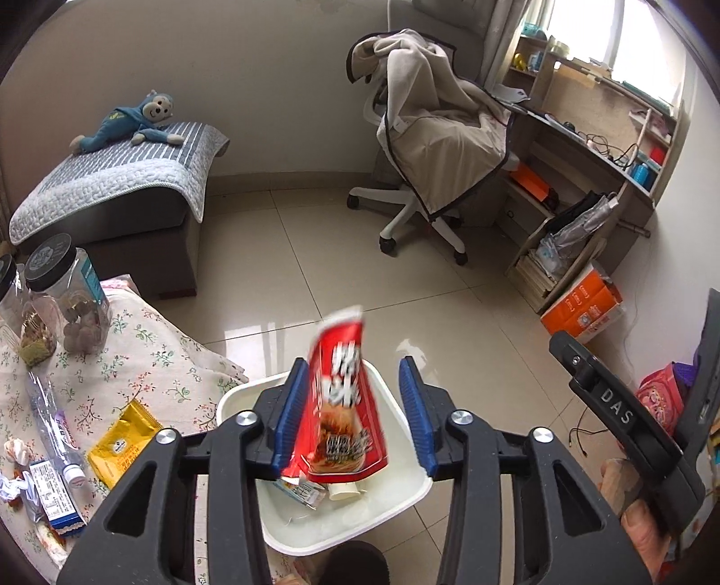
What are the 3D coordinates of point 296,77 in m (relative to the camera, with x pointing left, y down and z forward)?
(0.231, -0.872, 0.824)

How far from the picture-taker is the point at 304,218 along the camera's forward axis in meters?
1.069

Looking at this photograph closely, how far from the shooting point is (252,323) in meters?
0.695

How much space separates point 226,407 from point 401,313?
62.7cm

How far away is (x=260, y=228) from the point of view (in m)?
0.965

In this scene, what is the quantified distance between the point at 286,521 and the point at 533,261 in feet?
4.006

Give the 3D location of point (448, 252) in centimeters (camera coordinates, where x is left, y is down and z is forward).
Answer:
(-40.5, -19.6, 113.8)

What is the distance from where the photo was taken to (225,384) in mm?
363

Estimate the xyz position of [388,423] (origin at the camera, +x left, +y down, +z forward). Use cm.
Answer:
(-4.7, 17.5, 36.0)

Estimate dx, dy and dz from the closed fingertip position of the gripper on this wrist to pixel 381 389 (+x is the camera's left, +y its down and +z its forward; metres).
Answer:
(-0.036, 0.089, 0.233)

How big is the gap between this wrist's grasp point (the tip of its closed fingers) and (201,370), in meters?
0.295

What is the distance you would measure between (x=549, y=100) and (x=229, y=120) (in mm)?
1615

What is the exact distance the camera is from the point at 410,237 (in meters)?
1.137

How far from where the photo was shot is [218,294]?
726mm

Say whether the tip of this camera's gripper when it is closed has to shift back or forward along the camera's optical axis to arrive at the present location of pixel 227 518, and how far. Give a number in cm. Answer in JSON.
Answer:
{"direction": "back", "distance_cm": 9.2}

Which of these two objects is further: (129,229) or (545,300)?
(545,300)

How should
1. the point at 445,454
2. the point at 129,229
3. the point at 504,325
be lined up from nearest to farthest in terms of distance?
the point at 445,454, the point at 129,229, the point at 504,325

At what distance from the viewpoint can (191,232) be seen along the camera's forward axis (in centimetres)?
60.7

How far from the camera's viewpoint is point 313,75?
84.2 cm

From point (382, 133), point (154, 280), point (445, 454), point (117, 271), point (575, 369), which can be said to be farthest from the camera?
point (382, 133)

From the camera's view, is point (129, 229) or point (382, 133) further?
point (382, 133)

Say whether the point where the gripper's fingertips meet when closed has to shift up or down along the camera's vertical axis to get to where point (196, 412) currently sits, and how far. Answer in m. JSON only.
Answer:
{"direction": "down", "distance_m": 0.105}

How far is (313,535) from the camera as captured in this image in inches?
13.65

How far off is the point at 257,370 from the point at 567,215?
1177 mm

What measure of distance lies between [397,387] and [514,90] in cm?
149.4

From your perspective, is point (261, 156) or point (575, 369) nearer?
point (575, 369)

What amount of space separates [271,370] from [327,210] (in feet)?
2.470
